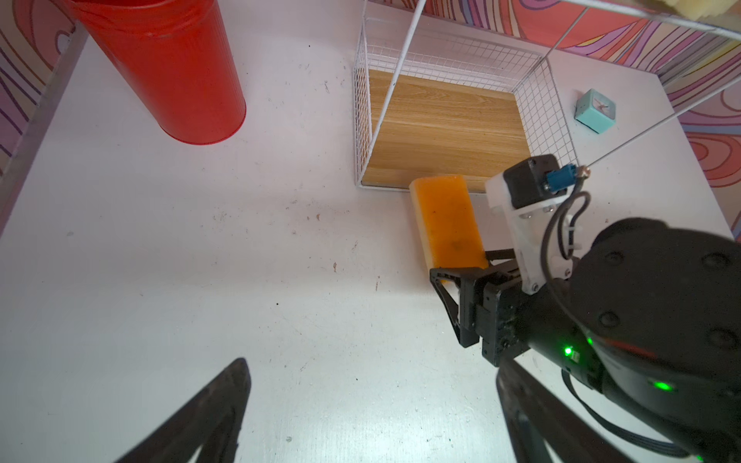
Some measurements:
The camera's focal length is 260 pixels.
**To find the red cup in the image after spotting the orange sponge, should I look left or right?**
Left.

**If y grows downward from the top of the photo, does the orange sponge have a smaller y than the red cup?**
No.

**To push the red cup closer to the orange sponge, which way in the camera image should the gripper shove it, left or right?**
Right.

